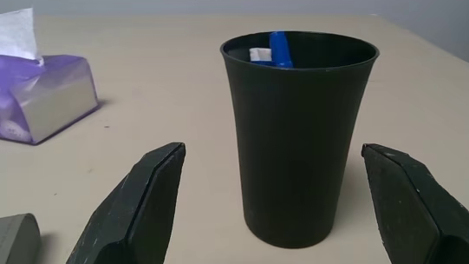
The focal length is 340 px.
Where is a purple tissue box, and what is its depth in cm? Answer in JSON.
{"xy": [22, 100], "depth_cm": 31.0}
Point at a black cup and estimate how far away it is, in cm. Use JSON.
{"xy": [296, 113], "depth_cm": 16.5}
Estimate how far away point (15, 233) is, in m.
0.18
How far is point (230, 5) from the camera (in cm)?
135.3
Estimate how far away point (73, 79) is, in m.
0.36
